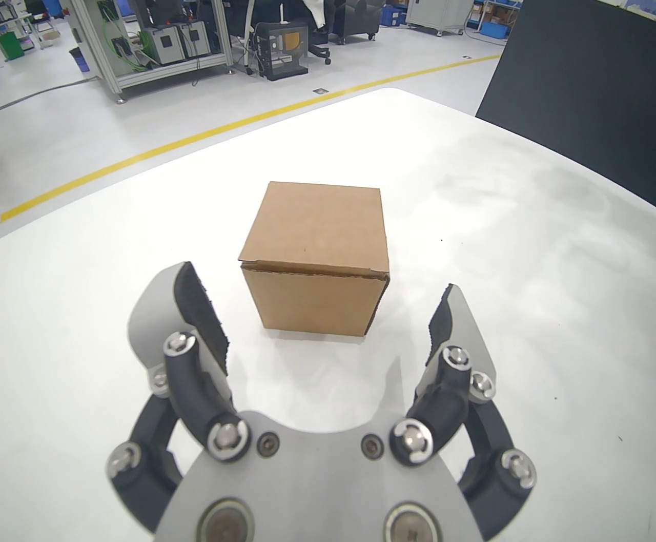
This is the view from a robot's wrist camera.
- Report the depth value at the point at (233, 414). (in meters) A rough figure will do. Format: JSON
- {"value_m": 0.06}
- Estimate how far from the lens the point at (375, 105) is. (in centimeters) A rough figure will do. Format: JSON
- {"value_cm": 47}
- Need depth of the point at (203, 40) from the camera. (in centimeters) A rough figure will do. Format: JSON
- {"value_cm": 227}
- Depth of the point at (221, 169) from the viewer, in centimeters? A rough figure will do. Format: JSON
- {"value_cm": 33}
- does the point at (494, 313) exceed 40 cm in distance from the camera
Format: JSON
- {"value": false}
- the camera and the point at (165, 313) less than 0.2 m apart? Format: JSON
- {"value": true}
